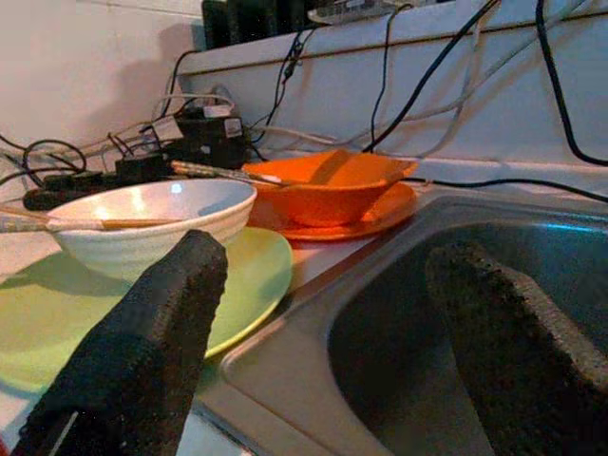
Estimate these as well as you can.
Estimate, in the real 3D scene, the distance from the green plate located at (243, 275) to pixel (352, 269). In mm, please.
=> Around 90 millimeters.
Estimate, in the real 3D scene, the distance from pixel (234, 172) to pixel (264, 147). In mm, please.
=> Around 350 millimeters.
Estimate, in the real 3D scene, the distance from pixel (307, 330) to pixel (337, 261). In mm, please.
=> Around 103 millimeters.
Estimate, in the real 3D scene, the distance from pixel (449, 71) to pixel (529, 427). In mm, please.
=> Around 481 millimeters.
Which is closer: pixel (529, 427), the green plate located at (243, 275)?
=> Pixel (529, 427).
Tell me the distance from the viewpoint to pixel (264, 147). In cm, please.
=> Around 72.2 centimeters.
